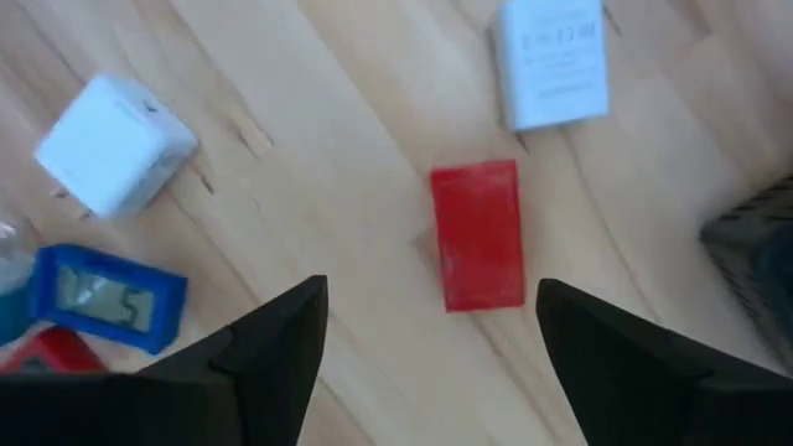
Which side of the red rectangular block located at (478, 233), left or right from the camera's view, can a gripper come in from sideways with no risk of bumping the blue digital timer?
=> right
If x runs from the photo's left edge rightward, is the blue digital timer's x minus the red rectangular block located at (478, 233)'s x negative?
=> yes
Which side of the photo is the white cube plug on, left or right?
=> left
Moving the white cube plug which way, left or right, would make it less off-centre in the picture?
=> right
